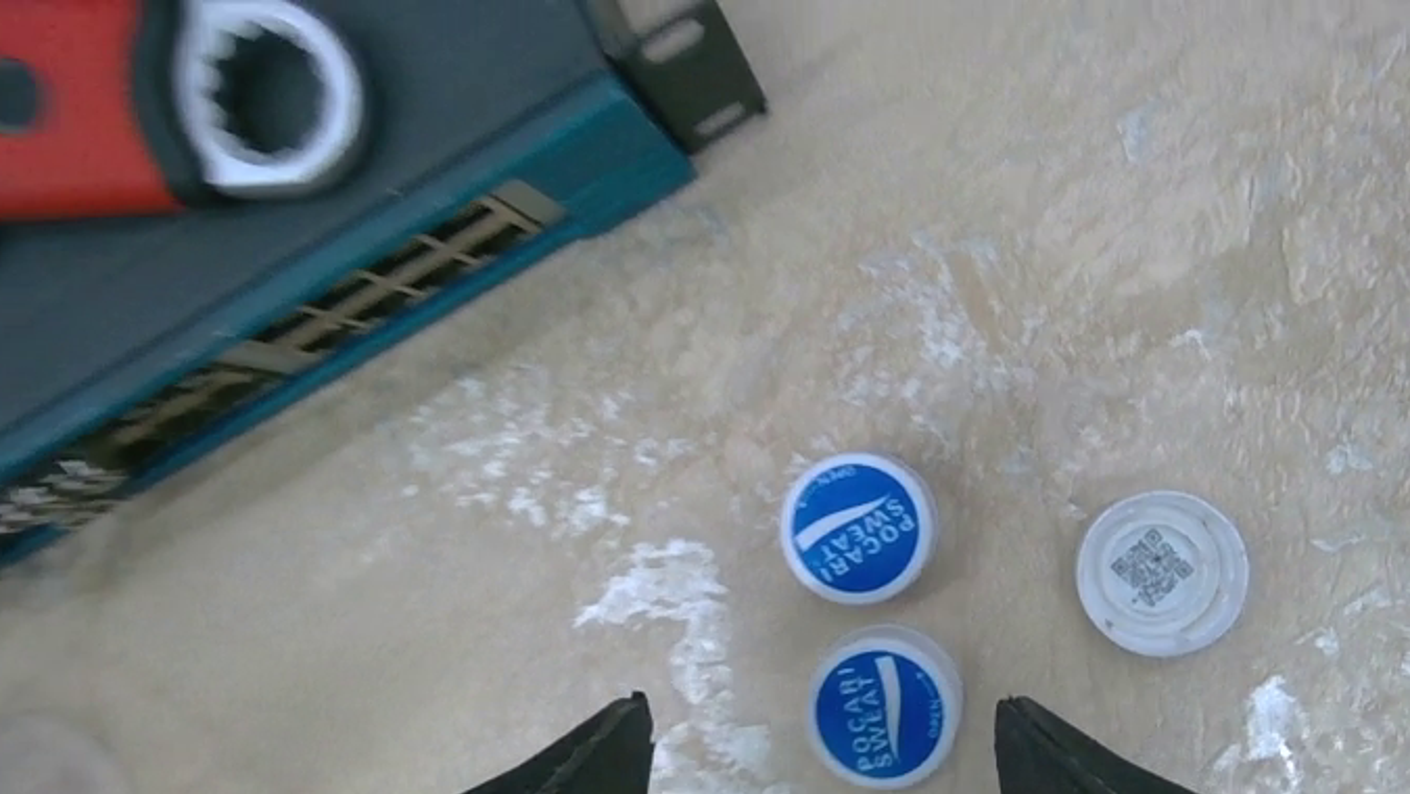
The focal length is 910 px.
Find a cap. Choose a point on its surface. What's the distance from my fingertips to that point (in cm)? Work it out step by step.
Where the fingertips would meet: pixel (822, 735), depth ≈ 14.6 cm
Cap: pixel (1162, 552), depth ≈ 17.4 cm
Forward = object depth - fingertip depth = 17.4 - 14.6 = 2.8 cm
Right of the fingertips ≈ 6.5 cm
Down from the fingertips ≈ -2.8 cm
Straight-line distance = sqrt(forward^2 + right^2 + down^2) = sqrt(2.8^2 + 6.5^2 + (-2.8)^2) = 7.6 cm
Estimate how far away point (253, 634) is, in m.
0.207
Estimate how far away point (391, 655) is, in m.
0.201
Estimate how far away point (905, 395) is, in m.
0.183
